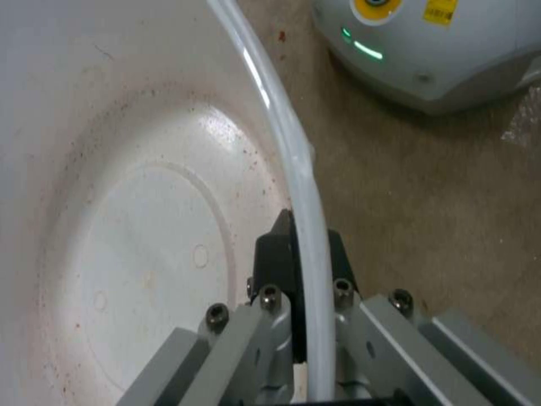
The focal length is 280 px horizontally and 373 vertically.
**Find the distance between the surface at (101, 181) and the camera.**
Roughly 20.3 cm from the viewpoint.

**Find the distance between the surface at (114, 253) and the camera.**
Roughly 19.8 cm from the viewpoint.

**Find the distance between the surface at (63, 340) and the camera.**
Roughly 19.5 cm from the viewpoint.

**Find the distance between the surface at (69, 215) and the camera.**
Roughly 20.3 cm from the viewpoint.

**Find the distance between the surface at (447, 64) and the camera.**
Roughly 43.9 cm from the viewpoint.

